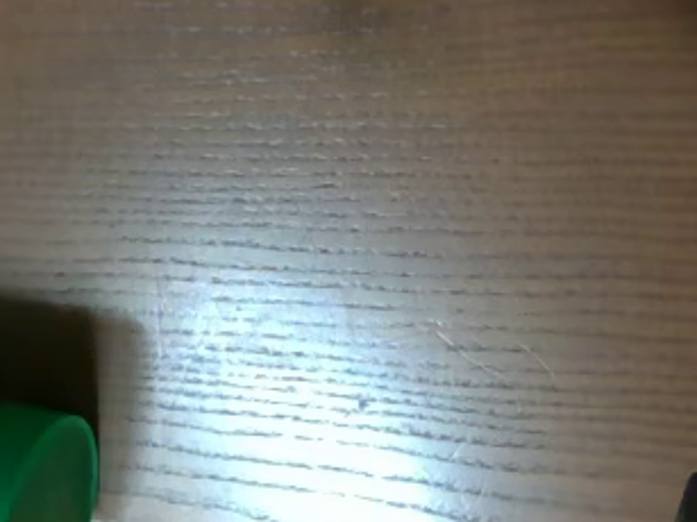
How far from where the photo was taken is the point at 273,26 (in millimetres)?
185

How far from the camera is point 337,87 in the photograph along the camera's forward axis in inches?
7.41

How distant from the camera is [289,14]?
0.184m

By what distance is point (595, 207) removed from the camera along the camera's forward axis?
191 millimetres

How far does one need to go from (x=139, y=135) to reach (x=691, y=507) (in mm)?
157

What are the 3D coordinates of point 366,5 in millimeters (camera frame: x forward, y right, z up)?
(182, 4, 62)

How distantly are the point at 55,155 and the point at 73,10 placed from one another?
0.129 ft

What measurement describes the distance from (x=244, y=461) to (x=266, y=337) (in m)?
0.043

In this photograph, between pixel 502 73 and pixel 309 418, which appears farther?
pixel 309 418

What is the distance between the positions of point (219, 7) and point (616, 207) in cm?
11.2

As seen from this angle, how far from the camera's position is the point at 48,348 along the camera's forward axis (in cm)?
21.7

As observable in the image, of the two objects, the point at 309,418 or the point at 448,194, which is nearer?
the point at 448,194

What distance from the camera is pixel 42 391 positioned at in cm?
22.2

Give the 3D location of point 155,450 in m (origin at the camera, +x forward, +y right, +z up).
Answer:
(0.224, -0.060, -0.059)

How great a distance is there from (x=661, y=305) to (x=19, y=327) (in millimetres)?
182

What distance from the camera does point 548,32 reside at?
0.592 ft

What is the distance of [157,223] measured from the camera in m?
0.203

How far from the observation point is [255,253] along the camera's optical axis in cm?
20.3

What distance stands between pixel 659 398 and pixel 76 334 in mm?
167

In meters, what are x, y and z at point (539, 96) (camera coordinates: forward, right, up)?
(0.185, 0.046, 0.040)

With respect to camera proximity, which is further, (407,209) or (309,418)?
(309,418)
